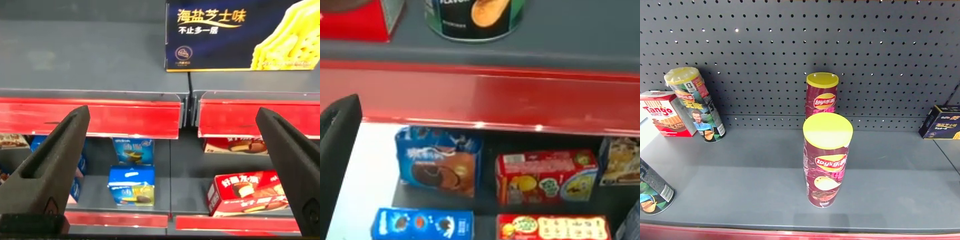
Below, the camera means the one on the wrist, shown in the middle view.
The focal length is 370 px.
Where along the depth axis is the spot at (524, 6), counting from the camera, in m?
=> Depth: 0.253 m.
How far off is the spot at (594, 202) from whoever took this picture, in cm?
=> Somewhere near 57.1 cm.
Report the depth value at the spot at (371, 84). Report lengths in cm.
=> Approximately 22.4 cm.
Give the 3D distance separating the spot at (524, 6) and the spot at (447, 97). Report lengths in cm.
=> About 8.6 cm, straight-line.
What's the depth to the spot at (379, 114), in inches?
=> The depth is 9.2 in.
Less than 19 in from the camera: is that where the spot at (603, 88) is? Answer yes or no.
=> Yes.
